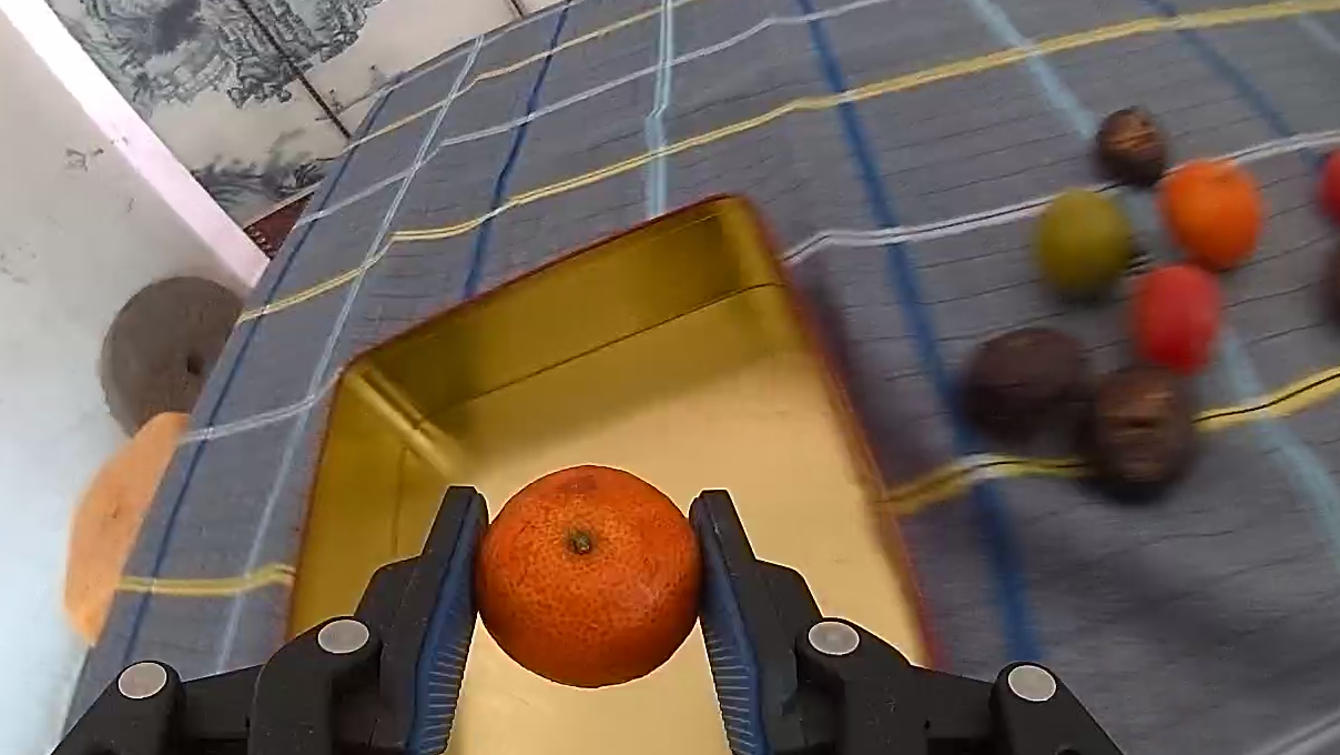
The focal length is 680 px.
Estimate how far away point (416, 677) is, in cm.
7.2
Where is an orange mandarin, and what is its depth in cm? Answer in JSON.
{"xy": [586, 573], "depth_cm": 9.3}
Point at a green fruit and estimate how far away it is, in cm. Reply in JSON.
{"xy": [1078, 240], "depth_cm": 16.8}
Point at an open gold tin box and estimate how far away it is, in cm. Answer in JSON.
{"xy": [580, 342], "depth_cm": 27.1}
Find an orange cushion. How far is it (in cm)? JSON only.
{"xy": [120, 522], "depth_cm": 70.8}
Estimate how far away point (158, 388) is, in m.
1.352
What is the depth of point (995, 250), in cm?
21.4
